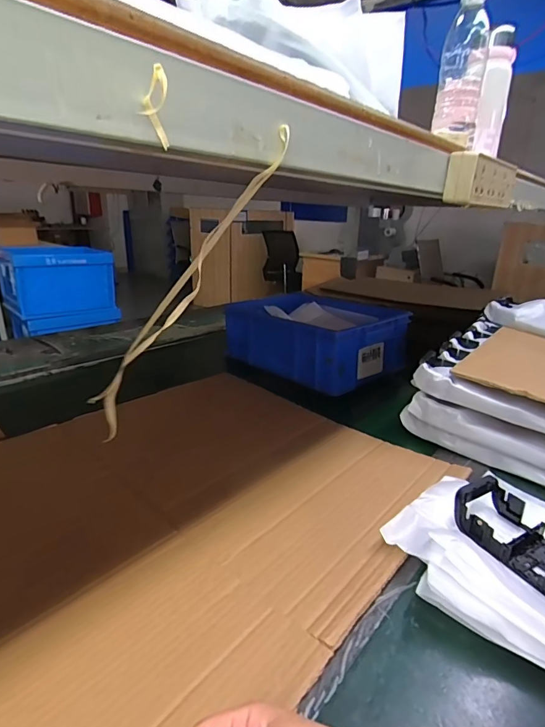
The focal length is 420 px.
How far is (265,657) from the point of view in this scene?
1.194 ft

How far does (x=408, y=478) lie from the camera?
65.0 centimetres

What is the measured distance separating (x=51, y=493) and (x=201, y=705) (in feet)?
1.167

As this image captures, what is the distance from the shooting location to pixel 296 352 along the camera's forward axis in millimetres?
916

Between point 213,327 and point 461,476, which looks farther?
point 213,327

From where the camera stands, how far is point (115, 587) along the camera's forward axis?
0.445 meters

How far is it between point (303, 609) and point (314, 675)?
0.065m

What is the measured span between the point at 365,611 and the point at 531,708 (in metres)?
0.147

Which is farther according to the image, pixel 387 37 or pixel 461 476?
pixel 461 476

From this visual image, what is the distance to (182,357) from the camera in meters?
1.155

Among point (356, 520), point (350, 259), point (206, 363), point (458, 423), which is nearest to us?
point (356, 520)

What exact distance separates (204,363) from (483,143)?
81.5cm

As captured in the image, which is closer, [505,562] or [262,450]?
[505,562]

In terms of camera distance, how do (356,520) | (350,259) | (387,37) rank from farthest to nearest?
(350,259)
(356,520)
(387,37)

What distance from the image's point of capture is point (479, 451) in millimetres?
695

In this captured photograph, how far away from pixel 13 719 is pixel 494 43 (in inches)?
40.66

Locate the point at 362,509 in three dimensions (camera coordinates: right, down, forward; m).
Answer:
(0.123, 0.200, 0.573)

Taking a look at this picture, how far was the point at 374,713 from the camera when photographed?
0.335 meters

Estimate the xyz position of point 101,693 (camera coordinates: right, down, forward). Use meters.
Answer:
(-0.135, 0.261, 0.336)

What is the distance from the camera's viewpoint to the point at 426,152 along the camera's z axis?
0.414 meters

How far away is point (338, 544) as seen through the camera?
1.624 feet

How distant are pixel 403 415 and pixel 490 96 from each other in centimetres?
55.7

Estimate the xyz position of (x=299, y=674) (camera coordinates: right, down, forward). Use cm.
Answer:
(2.3, 26.0, 35.1)
